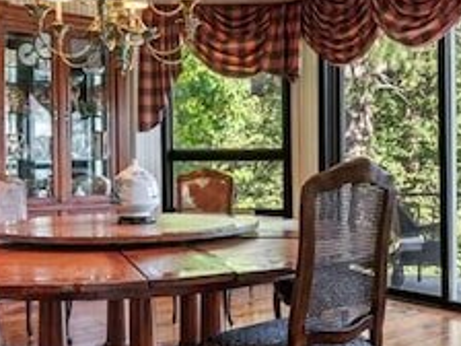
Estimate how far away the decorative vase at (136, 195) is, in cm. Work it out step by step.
Edges: (135, 162), (135, 222)
Actual span ≈ 26.1 cm
Span in pixels = 222 - 162 = 60 px
Focal length ≈ 630 px
Distance = focal length × actual span / span in pixels = 630 × 26.1 / 60 = 274.1 cm
